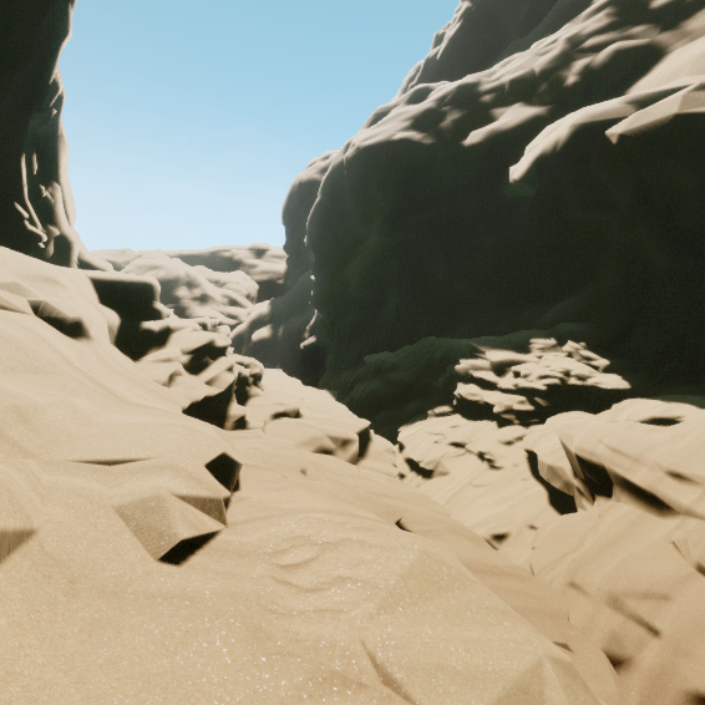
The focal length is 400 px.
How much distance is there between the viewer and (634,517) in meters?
8.85

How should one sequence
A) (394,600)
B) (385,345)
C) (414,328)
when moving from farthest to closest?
(385,345) → (414,328) → (394,600)

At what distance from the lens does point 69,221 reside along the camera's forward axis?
24.4 meters

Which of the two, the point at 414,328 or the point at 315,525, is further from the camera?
the point at 414,328

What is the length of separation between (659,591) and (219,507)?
8277mm

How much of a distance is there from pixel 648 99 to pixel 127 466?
1098 inches

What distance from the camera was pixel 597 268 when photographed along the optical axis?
23022 millimetres

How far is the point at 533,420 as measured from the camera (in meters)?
16.6

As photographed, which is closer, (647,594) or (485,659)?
(485,659)

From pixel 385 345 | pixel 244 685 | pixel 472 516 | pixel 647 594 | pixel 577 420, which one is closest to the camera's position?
pixel 244 685

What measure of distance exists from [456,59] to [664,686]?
6837cm

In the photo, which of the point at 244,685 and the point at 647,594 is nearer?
the point at 244,685

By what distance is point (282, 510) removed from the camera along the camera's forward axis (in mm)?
2996

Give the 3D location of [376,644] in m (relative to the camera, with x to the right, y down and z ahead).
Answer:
(0.11, 1.28, 1.79)

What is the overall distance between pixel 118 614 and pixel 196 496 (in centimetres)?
98

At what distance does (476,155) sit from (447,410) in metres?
23.3

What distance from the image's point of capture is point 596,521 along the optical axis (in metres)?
9.61

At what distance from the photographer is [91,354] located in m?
5.81

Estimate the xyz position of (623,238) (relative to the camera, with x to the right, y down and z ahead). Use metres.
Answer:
(14.70, -6.20, 21.10)

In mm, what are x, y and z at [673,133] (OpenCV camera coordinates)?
(14021, -9558, 16828)

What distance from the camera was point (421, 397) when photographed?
81.8 ft

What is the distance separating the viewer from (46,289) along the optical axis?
635 cm

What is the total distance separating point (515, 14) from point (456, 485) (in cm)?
6618
